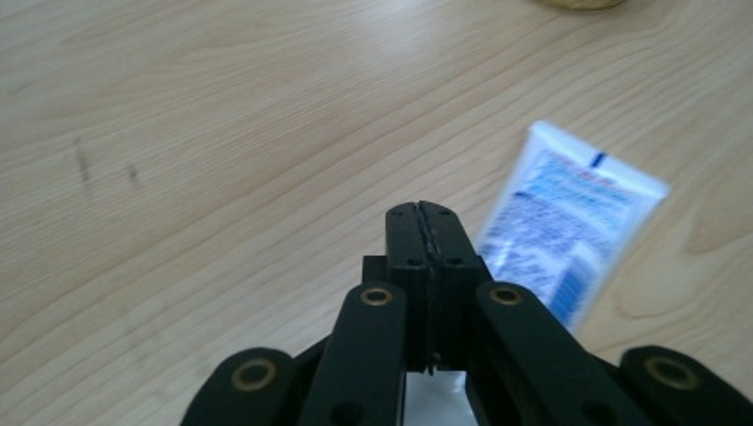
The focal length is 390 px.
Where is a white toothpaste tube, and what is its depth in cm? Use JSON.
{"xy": [579, 199], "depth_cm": 16.7}
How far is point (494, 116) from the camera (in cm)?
19.2
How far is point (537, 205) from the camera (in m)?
0.168
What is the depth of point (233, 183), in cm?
18.1
